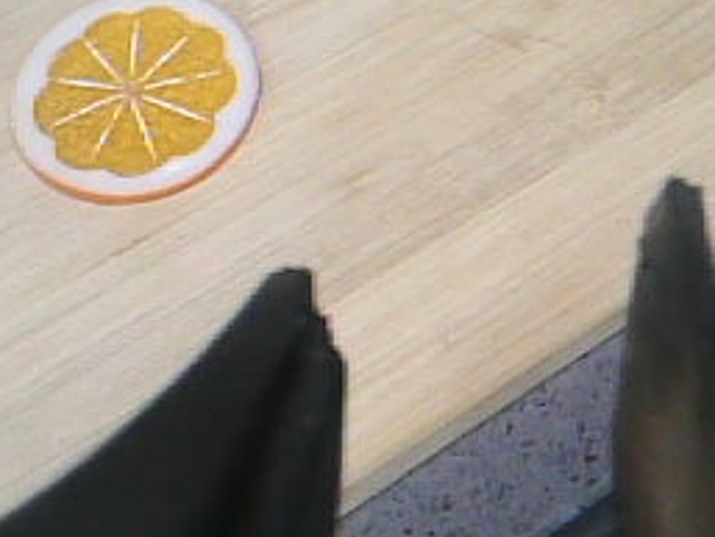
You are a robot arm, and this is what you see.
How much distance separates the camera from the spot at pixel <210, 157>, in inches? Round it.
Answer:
13 inches
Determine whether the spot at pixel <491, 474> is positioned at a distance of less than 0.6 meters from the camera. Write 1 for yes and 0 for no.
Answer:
1
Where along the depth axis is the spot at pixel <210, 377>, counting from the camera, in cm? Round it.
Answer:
10 centimeters
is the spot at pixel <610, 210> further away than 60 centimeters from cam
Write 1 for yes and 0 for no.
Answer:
0
